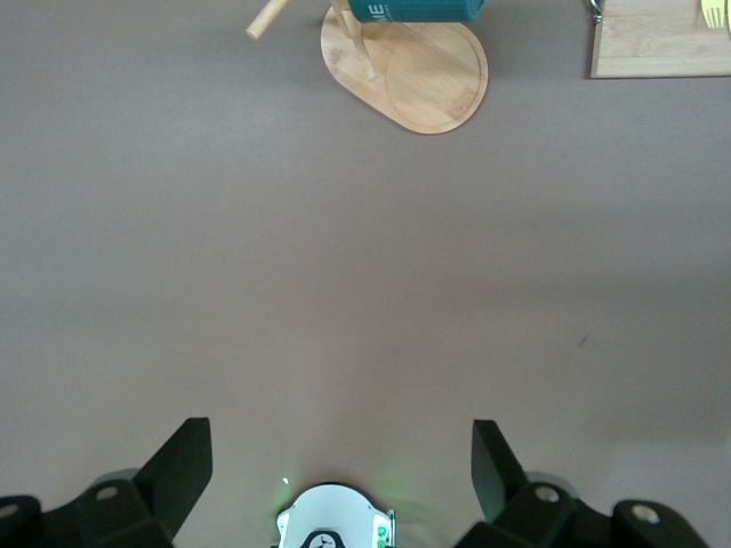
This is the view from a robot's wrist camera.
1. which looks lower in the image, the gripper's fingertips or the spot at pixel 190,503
the spot at pixel 190,503
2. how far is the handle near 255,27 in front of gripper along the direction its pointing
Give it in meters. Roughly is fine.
0.17 meters
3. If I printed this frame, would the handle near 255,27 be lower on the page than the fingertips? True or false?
false
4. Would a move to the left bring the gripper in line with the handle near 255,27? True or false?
true
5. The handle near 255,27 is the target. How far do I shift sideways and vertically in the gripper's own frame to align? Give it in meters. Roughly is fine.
0.07 meters to the left and 0.23 meters up
